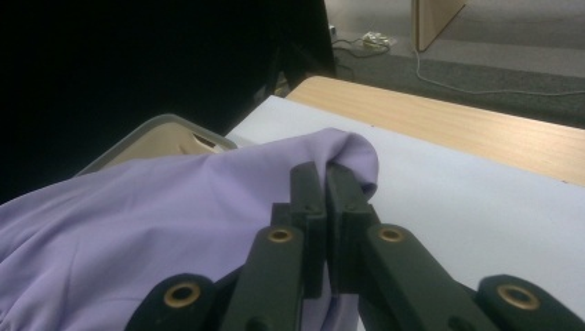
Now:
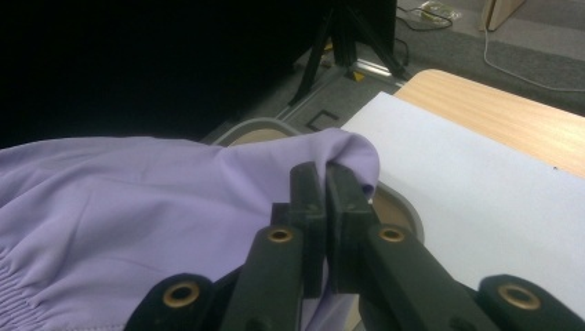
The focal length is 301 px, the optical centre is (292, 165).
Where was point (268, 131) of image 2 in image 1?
[167, 124]
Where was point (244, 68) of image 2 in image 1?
[205, 104]
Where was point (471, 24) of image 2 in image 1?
[405, 47]
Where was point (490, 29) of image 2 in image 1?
[420, 50]
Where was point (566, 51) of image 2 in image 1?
[482, 61]
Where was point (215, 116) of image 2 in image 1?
hidden
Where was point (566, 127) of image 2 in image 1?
[392, 101]
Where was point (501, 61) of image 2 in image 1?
[431, 75]
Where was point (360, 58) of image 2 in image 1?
hidden
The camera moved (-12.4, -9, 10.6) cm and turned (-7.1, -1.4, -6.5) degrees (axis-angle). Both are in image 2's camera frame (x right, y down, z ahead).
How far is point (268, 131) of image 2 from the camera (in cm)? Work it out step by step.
Same point in image 1: (167, 124)
Lens distortion: small
With the camera's turn undone = (167, 124) rotated by (7.1, 1.4, 6.5) degrees = (180, 72)
Shift in x = 180 - 268 = -88 px
Pixels from centre = 180 - 292 = -112 px
Depth = (focal length × move right - pixels from centre × move ahead) / shift = (301 × (-12.4) - (-112) × 10.6) / (-88) = (-3732.4 - (-1187.2)) / (-88) = -2545.2 / (-88) = 28.9 cm
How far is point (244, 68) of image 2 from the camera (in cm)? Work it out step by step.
Same point in image 1: (205, 104)
Lens distortion: small
With the camera's turn undone = (205, 104) rotated by (7.1, 1.4, 6.5) degrees = (220, 55)
Shift in x = 220 - 244 = -24 px
Pixels from centre = 220 - 292 = -72 px
Depth = (focal length × move right - pixels from centre × move ahead) / shift = (301 × (-12.4) - (-72) × 10.6) / (-24) = (-3732.4 - (-763.2)) / (-24) = -2969.2 / (-24) = 123.7 cm
